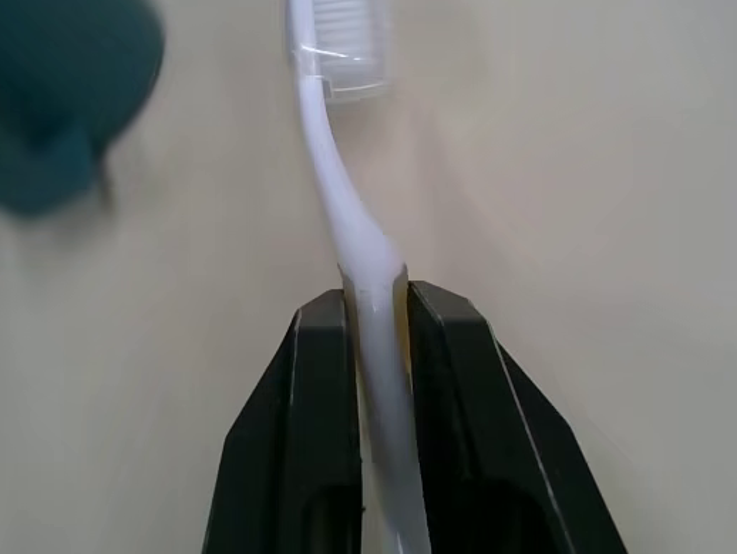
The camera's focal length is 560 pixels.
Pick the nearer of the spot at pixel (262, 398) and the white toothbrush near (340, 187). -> The spot at pixel (262, 398)
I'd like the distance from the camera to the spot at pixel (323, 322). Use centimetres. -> About 7.6 cm
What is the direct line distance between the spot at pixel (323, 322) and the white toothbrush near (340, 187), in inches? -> About 1.4 in
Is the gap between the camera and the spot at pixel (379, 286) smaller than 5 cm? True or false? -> False
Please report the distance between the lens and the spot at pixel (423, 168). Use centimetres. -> About 12.8 cm
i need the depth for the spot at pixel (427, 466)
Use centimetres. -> About 7.4 cm
